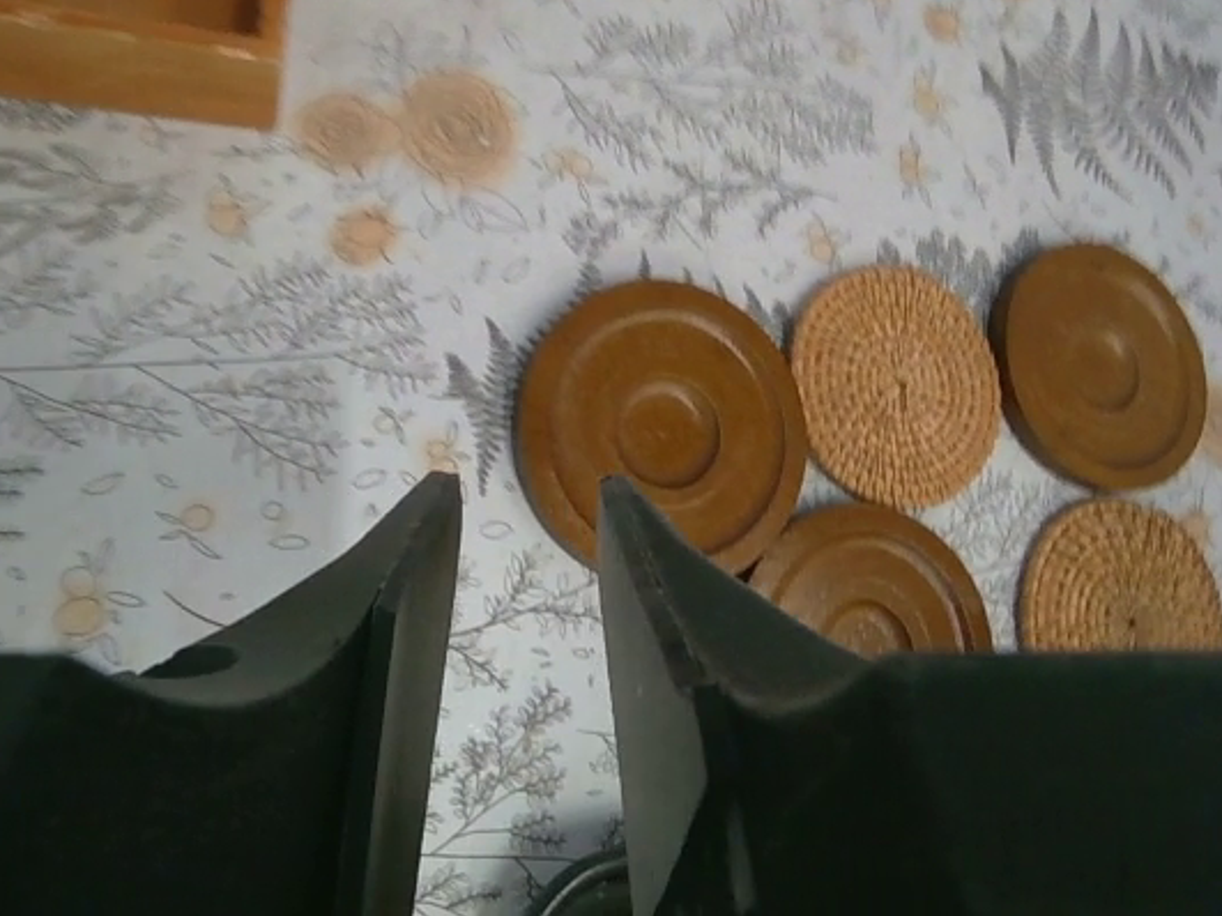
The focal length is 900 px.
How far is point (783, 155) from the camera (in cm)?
36.5
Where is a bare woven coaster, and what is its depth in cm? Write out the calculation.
Pixel: (891, 355)
Endpoints: (873, 268), (924, 505)
Size in the image = sqrt((924 - 873)**2 + (505 - 268)**2) = 242 px
Actual size ~ 9.5 cm
Depth = focal length * actual size / size in the image = 900 * 9.5 / 242 = 35.3 cm
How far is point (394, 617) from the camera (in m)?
0.090
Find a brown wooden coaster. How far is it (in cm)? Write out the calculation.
Pixel: (1089, 332)
Endpoints: (1075, 244), (1125, 488)
Size in the image = sqrt((1125 - 1075)**2 + (488 - 244)**2) = 249 px
Actual size ~ 10.6 cm
Depth = focal length * actual size / size in the image = 900 * 10.6 / 249 = 38.3 cm
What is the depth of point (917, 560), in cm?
33.4
